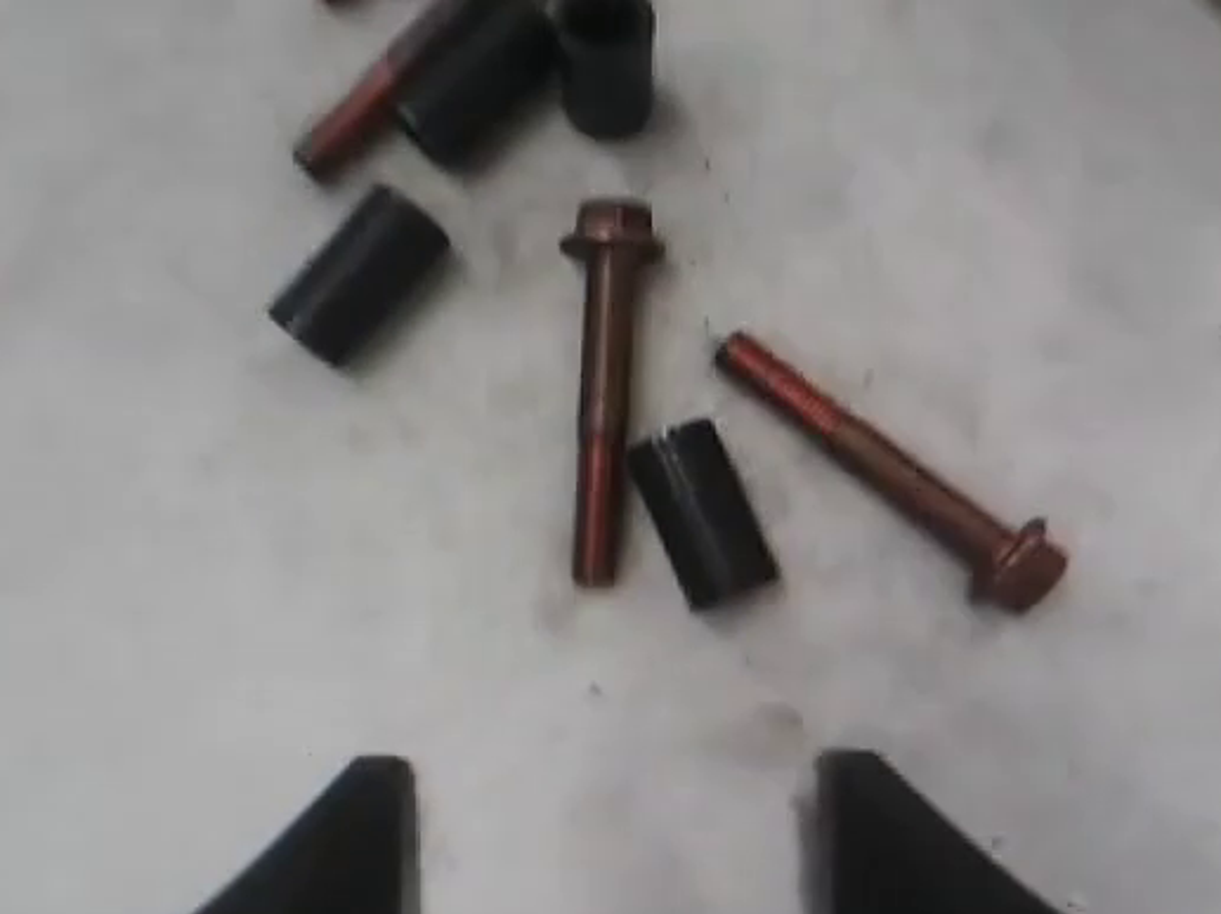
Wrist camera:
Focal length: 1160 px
- the lone sleeve seen at 357,275 major axis length (millimeters): 33
- depth reading for the lone sleeve seen at 357,275 (millimeters): 212
- the short sleeve seen at 704,508 distance from lens (millimeters): 209
- straight-line distance the lone sleeve seen at 357,275 to the bench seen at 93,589 (millimeters): 78
- the bench observed depth (millimeters): 220
- width (the lone sleeve seen at 357,275) (millimeters): 18
- the short sleeve seen at 704,508 grasp width (millimeters): 17
